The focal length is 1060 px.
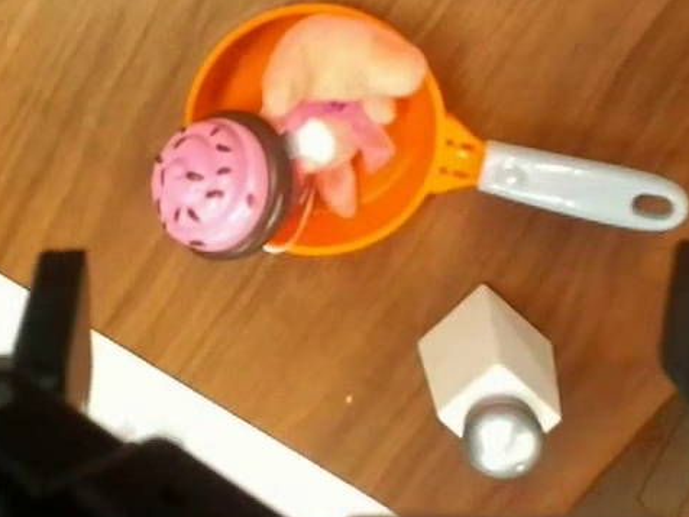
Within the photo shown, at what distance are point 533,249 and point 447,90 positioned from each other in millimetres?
68

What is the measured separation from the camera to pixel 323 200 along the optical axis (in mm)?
383

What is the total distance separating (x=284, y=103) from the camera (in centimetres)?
33.0

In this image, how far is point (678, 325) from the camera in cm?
16.5

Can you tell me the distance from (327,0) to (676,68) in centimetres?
12.0

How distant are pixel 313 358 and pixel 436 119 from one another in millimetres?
119

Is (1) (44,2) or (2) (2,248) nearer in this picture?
(1) (44,2)

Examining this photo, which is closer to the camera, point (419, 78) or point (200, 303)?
point (419, 78)

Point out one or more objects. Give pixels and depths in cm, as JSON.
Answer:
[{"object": "pink ball", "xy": [213, 186], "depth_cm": 32.5}, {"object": "pale handle", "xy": [578, 186], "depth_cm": 35.3}, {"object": "slim white bottle", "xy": [491, 359], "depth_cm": 36.4}, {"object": "red plush", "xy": [339, 64], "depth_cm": 33.6}, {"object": "orange bowl", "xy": [361, 229], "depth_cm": 37.8}]

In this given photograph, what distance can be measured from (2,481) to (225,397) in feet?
1.116

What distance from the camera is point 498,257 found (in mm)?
407

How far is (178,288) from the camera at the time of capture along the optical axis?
420 millimetres

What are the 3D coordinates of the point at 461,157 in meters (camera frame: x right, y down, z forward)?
(0.038, -0.034, 0.362)

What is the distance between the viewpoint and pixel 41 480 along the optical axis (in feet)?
0.314

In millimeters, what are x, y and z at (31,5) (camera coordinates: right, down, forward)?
(-117, -95, 380)

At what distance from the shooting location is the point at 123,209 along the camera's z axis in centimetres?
40.9

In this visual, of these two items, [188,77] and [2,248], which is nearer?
[188,77]

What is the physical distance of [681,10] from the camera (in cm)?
36.9
